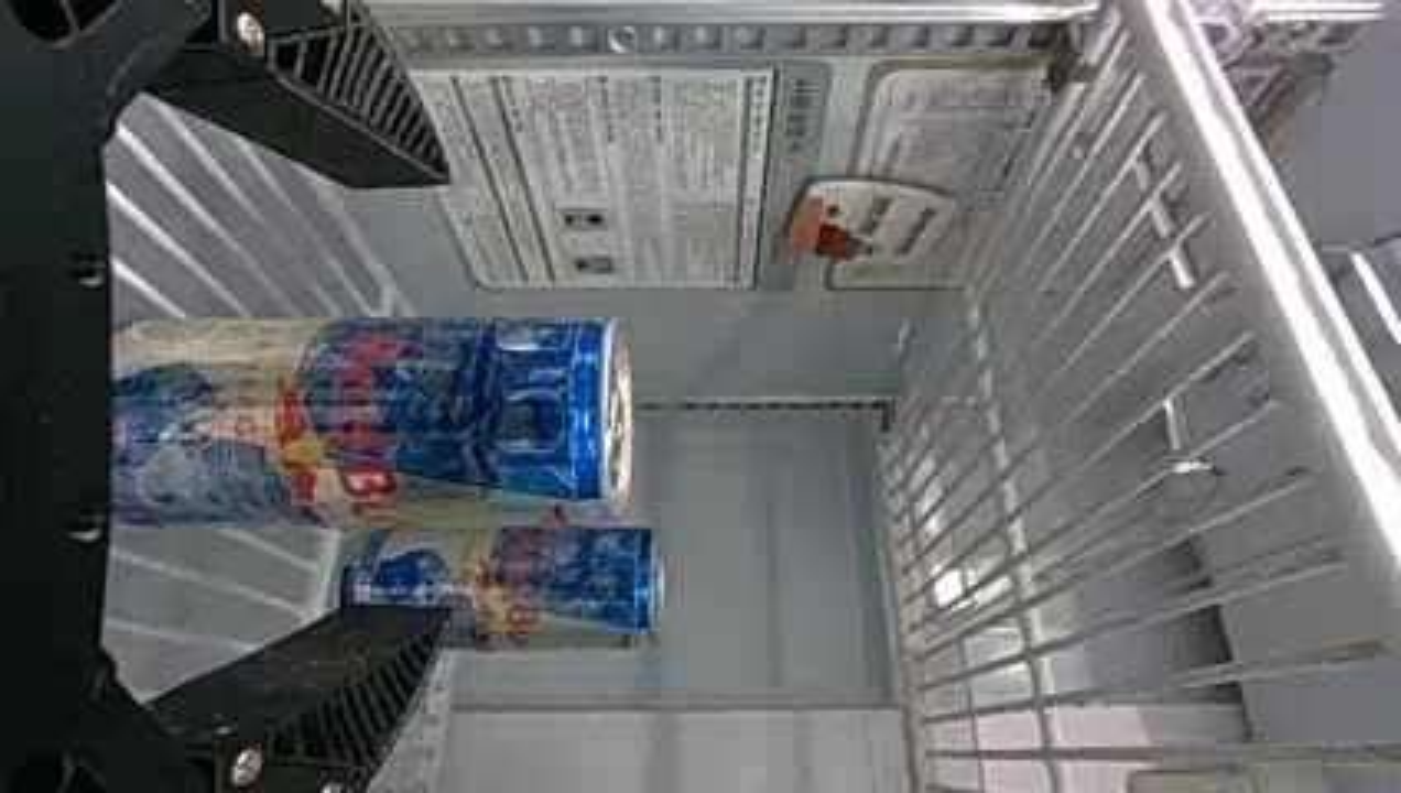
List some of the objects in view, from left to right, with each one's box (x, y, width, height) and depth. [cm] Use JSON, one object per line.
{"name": "blue Red Bull can", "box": [112, 321, 519, 204], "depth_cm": 15.7}
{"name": "blue Red Bull can", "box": [340, 525, 324, 126], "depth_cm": 29.5}

